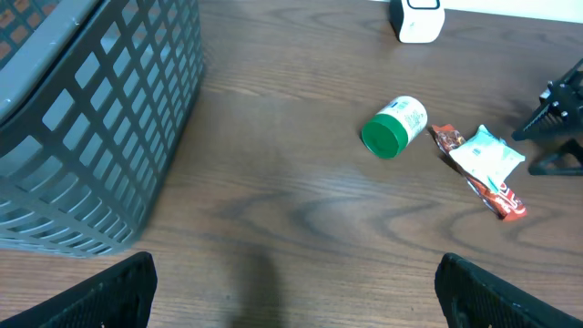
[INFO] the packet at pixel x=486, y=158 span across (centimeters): 8
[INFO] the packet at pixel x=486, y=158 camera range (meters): 0.44
